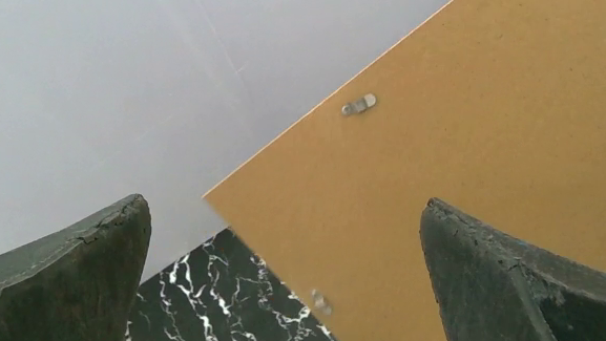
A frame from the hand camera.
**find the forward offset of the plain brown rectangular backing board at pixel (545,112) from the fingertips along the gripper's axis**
11.1 cm along the approach axis.

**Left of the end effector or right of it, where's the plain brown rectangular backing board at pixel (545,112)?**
For the plain brown rectangular backing board at pixel (545,112), it's right.

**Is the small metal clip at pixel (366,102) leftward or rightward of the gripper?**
From what I can see, right.

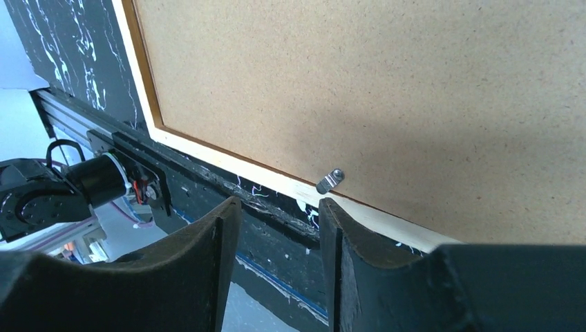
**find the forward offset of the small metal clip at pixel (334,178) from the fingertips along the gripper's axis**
2.1 cm along the approach axis.

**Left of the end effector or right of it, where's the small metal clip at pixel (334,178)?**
For the small metal clip at pixel (334,178), it's right.

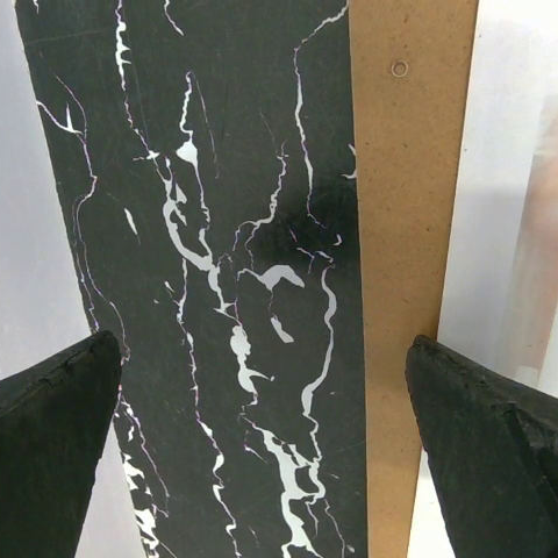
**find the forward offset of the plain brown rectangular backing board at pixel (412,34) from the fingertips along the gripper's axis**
4.2 cm along the approach axis.

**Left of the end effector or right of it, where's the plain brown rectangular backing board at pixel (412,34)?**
For the plain brown rectangular backing board at pixel (412,34), it's right.

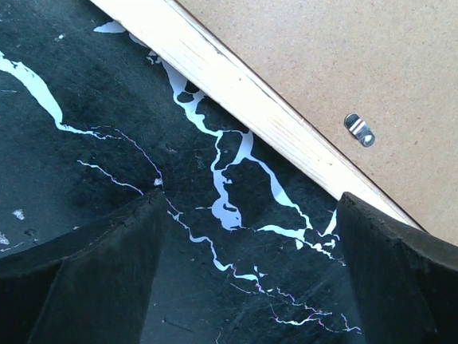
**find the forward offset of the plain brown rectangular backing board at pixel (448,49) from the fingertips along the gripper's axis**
6.6 cm along the approach axis.

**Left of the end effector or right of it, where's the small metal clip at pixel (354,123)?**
For the small metal clip at pixel (354,123), it's right.

